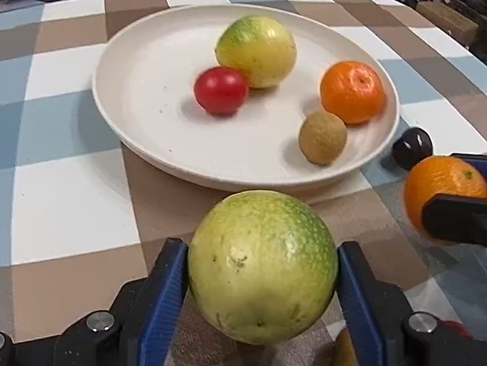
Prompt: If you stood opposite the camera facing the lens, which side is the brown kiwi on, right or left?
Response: left

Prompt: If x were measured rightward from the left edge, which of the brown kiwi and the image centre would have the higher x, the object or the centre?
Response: the object

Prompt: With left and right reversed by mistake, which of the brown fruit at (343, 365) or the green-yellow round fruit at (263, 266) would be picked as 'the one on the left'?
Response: the brown fruit

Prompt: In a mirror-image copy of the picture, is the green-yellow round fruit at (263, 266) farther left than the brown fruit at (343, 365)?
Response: no

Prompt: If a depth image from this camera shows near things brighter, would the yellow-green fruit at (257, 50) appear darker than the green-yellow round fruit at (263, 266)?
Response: yes

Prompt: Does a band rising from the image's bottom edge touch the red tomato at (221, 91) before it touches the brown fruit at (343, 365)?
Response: no

